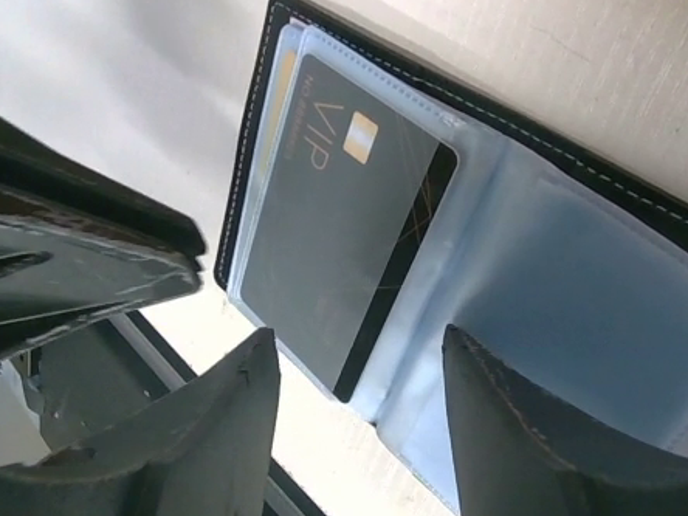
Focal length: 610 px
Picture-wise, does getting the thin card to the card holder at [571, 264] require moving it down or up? down
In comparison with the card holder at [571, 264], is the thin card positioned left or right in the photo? left
